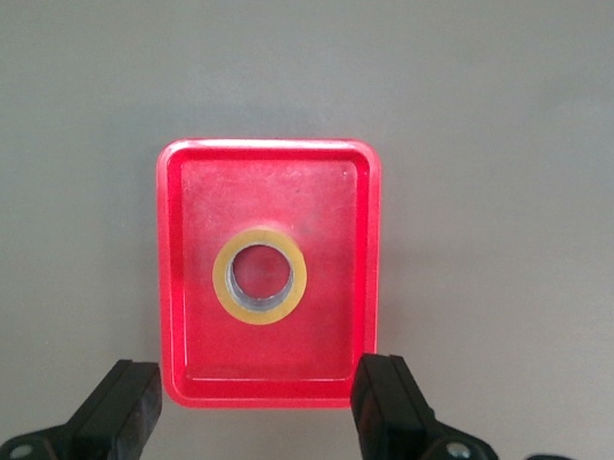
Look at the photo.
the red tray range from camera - 55 centimetres
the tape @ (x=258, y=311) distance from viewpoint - 52 centimetres
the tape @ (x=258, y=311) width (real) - 11 centimetres
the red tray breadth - 26 centimetres
